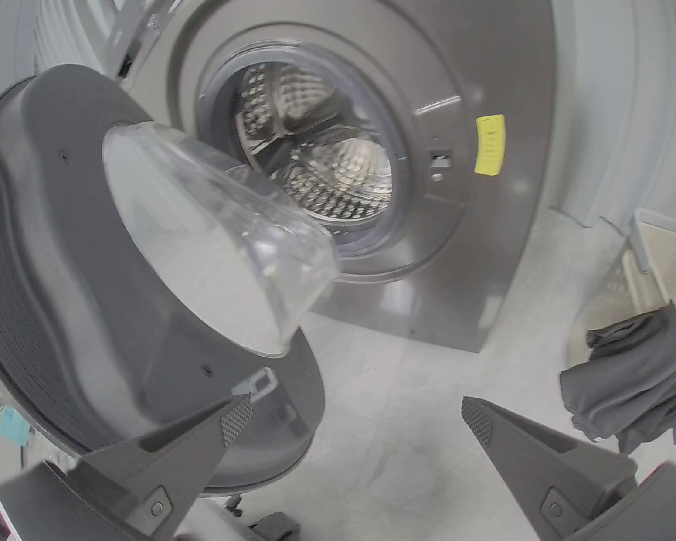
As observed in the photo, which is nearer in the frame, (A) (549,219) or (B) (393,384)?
(B) (393,384)

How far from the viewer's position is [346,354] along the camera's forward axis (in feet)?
1.960

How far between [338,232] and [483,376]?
17.96 inches

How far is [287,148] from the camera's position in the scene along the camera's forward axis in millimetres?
571

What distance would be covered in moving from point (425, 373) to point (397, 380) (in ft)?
0.229

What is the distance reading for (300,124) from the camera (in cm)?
53.6

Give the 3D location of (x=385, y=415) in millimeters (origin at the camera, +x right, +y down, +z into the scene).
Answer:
(106, 333, 457)

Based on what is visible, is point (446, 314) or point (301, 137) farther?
point (301, 137)

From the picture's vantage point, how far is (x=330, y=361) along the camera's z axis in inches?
23.59

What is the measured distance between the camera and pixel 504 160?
0.519 ft

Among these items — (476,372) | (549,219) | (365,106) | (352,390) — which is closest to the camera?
(365,106)

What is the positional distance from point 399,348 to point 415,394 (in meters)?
0.128

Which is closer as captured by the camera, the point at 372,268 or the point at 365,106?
the point at 365,106

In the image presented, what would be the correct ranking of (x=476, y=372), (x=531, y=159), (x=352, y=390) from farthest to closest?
1. (x=352, y=390)
2. (x=476, y=372)
3. (x=531, y=159)

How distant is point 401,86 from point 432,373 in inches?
21.40

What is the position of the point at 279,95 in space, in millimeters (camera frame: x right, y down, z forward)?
(-154, -447, 496)

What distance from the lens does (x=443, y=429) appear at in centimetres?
39.1

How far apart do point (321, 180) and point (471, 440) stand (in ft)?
2.282

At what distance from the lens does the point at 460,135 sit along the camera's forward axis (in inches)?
6.50

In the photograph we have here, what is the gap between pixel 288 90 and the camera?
0.476m

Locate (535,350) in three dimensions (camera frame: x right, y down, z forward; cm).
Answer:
(47.5, 18.7, 41.2)

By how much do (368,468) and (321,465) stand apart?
0.114 meters

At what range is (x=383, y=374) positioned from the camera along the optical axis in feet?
1.722
